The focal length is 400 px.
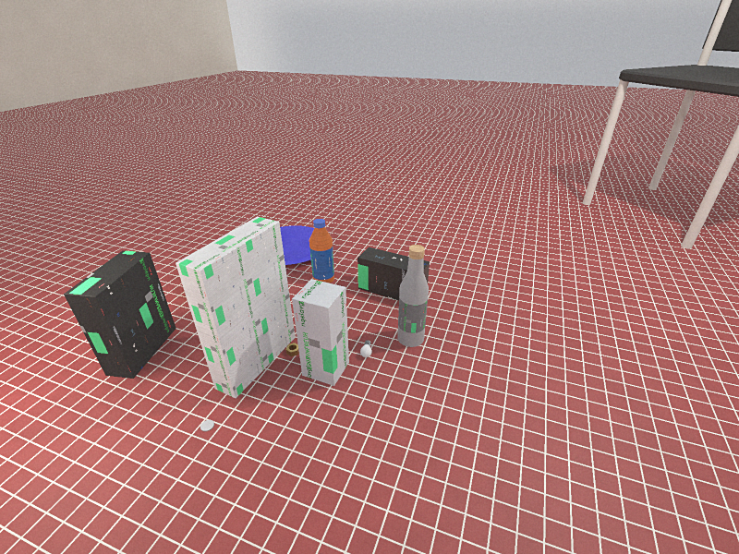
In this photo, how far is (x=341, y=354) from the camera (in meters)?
0.786

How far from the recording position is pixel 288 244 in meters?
1.271

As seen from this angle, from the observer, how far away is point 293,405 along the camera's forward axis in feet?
2.451

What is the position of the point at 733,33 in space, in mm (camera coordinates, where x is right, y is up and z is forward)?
(1207, 806, 1324)

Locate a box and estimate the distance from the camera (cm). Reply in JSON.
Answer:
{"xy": [123, 313], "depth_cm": 76.2}

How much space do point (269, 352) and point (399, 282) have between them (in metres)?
0.356

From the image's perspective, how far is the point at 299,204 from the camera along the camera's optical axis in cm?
155.0

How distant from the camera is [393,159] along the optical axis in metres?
2.038

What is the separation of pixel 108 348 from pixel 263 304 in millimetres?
307

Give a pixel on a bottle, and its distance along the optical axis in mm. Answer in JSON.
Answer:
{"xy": [413, 300], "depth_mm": 810}

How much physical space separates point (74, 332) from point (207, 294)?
528 millimetres

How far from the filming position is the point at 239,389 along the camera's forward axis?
0.765 m

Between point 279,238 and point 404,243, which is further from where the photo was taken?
point 404,243

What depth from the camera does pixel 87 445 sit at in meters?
0.679

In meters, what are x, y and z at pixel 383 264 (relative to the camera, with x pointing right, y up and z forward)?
(0.035, 0.031, 0.986)

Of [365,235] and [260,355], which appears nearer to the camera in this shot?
[260,355]

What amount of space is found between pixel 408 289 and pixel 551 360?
34.3cm

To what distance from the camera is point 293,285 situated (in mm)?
1081

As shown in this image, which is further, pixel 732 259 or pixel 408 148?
pixel 408 148
